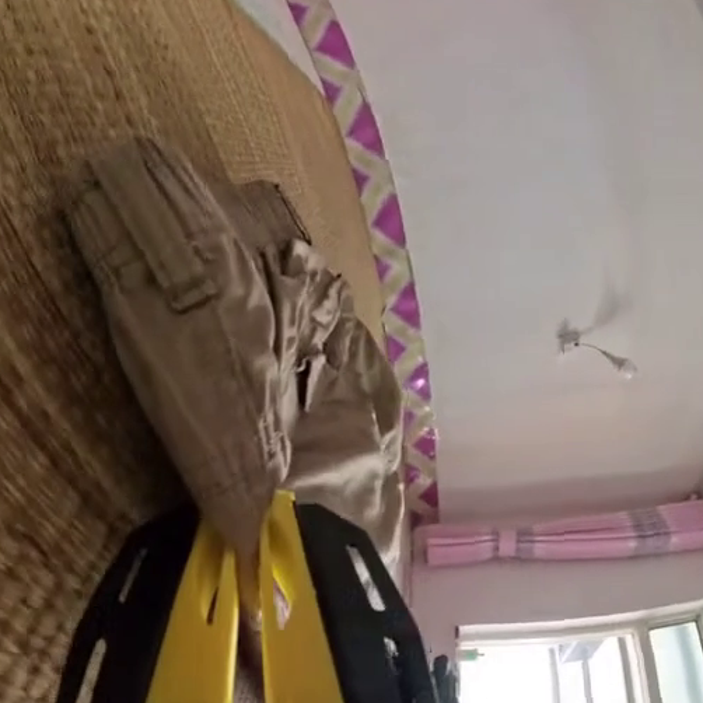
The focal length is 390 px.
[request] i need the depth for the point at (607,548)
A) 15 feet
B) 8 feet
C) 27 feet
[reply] B)
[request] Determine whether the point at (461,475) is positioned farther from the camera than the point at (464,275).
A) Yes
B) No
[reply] A)
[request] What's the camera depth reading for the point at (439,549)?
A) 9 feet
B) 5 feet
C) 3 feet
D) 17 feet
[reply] A)
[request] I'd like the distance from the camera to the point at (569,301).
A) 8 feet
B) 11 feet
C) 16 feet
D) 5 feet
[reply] A)
